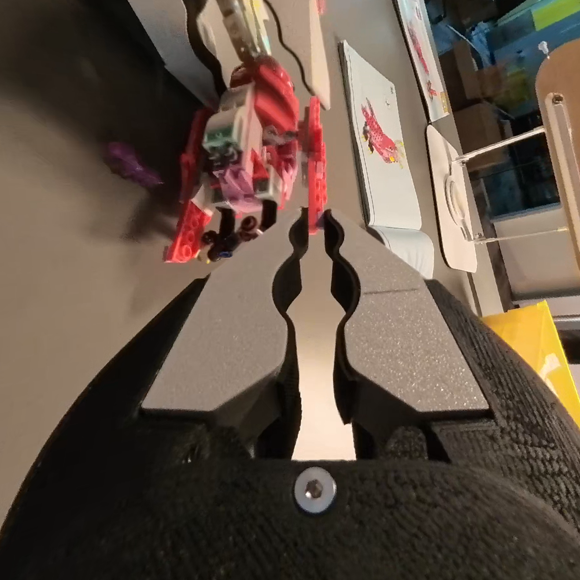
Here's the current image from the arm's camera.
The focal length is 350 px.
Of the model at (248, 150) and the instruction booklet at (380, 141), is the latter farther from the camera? yes
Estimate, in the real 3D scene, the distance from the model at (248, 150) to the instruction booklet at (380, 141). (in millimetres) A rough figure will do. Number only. 265
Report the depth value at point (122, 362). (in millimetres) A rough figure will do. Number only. 79
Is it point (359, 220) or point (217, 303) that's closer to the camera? point (217, 303)
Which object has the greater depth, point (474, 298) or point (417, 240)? point (474, 298)
